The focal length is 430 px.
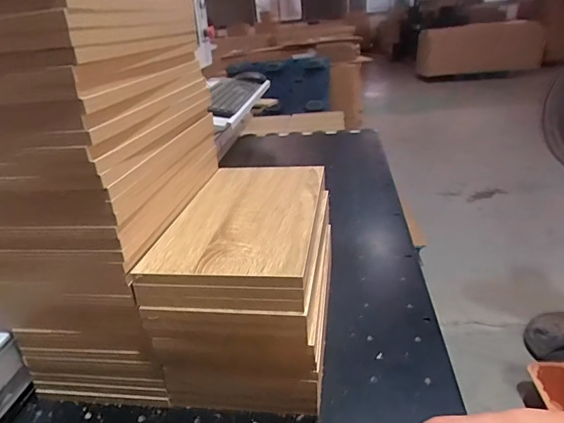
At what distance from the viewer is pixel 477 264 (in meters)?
2.167

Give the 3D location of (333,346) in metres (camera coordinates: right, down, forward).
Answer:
(0.078, 0.207, 0.660)

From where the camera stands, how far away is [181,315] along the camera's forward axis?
49.7 cm

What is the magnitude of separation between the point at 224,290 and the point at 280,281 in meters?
0.066

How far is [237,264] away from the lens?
48.5 centimetres

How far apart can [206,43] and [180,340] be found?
110.1cm

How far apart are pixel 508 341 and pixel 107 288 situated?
1831 mm

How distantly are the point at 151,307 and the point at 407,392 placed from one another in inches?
13.66

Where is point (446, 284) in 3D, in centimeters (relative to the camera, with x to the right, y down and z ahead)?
(82.4, 36.6, 215.5)

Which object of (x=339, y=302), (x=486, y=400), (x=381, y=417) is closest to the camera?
(x=381, y=417)

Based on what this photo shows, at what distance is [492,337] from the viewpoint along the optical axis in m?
1.880

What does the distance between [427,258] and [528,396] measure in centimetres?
78.2

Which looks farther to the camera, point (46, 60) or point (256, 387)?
point (256, 387)

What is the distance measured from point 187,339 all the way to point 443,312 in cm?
179.3

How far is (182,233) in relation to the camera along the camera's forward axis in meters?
0.571

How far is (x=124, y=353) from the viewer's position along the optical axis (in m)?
0.547

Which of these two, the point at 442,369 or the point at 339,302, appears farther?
the point at 339,302

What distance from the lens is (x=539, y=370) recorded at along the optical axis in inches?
61.47

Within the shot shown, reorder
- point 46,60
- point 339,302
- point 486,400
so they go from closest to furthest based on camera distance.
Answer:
point 46,60 → point 339,302 → point 486,400

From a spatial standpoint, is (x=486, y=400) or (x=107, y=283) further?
(x=486, y=400)

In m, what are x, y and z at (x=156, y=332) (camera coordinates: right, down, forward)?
(-0.152, 0.146, 0.518)

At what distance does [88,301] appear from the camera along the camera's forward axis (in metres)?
0.513

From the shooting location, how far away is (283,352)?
1.646ft
